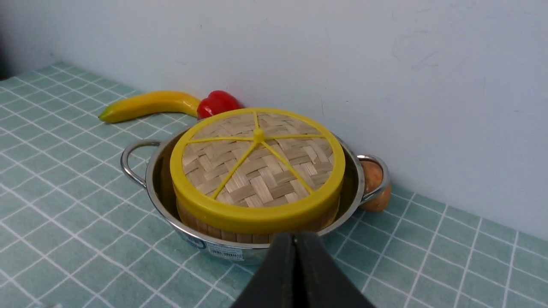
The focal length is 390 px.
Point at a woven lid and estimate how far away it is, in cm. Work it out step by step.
Location: (257, 156)
Edge pixels: (171, 167), (343, 156)
Span in pixels = sqrt((343 - 171)**2 + (167 - 156)**2) = 172 px
Real span ~ 21.9 cm
Distance = focal length * real span / span in pixels = 390 * 21.9 / 172 = 49.7 cm
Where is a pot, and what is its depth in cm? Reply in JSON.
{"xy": [248, 253], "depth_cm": 43.1}
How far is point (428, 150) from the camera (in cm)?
55.5
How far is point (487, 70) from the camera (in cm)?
46.2
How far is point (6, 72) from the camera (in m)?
1.01
